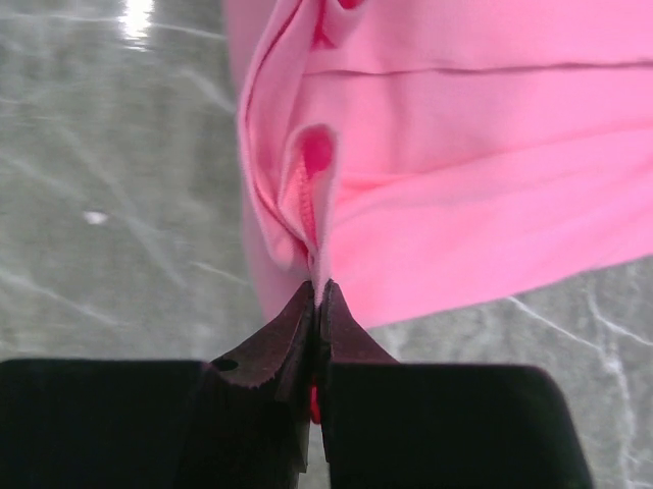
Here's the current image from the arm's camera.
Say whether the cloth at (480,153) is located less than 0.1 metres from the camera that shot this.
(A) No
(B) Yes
A

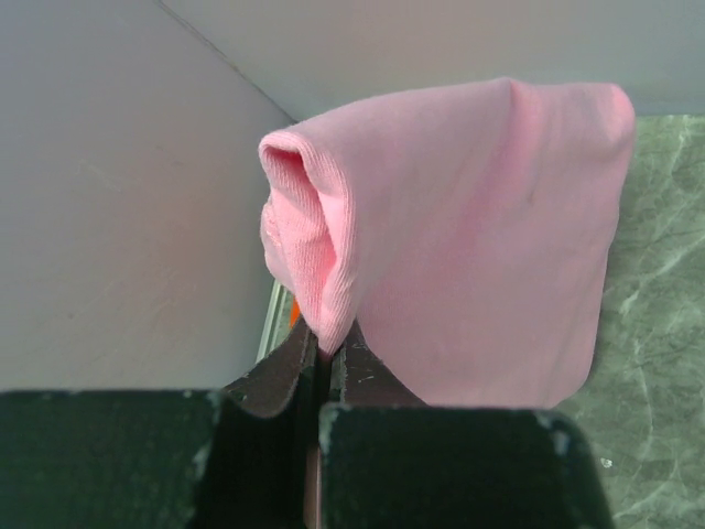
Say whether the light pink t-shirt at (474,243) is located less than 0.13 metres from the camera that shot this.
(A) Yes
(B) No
B

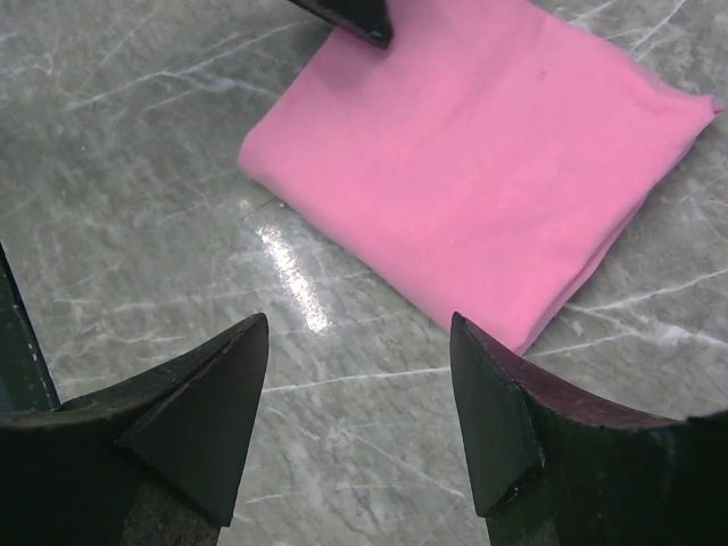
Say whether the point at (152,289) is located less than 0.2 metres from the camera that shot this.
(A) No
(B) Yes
A

